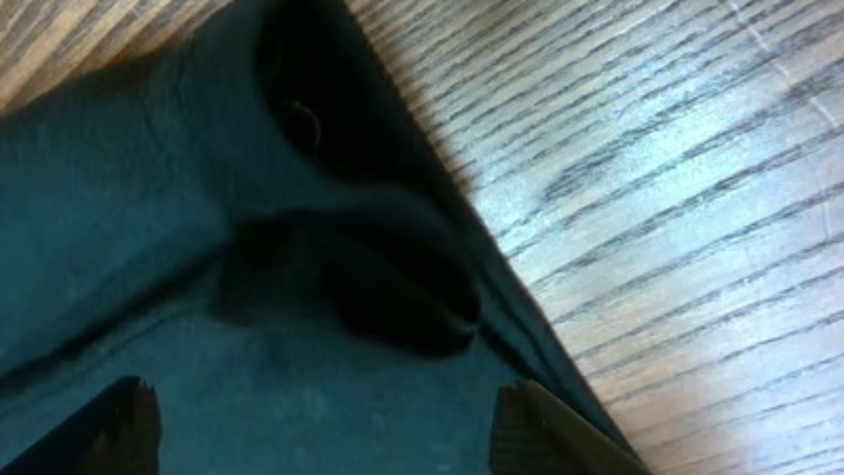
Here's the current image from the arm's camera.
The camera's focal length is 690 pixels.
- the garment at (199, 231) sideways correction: left 1.1 inches
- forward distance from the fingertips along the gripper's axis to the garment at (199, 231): 2.4 inches
